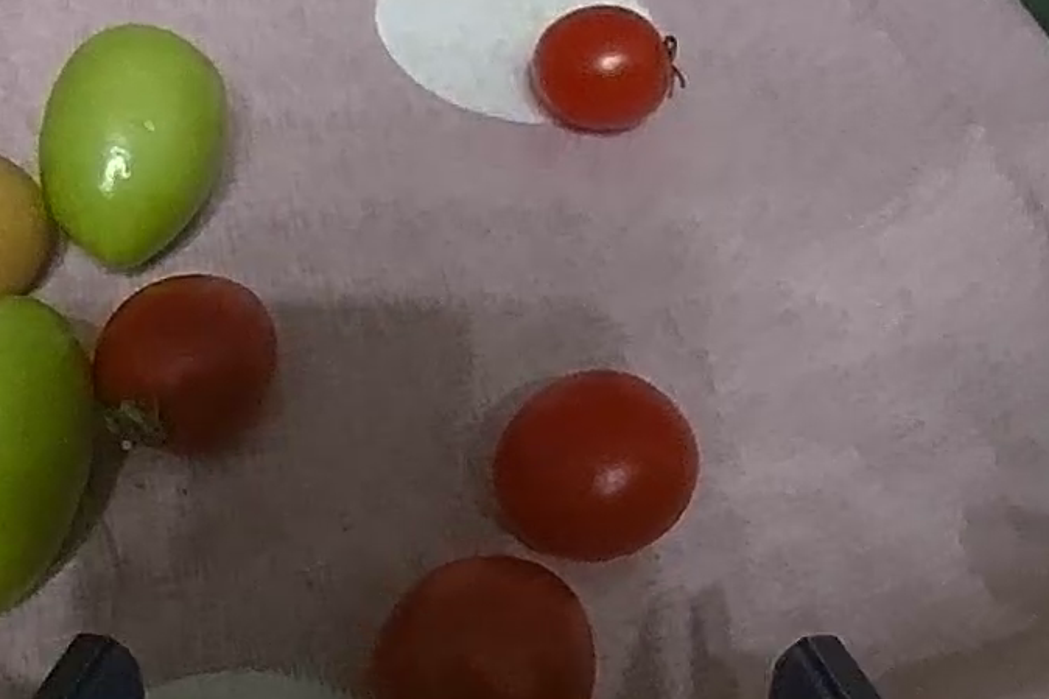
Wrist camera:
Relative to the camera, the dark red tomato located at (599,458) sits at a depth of 14 cm.
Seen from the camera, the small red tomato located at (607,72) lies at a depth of 19 cm.
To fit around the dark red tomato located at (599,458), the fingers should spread 3 cm.
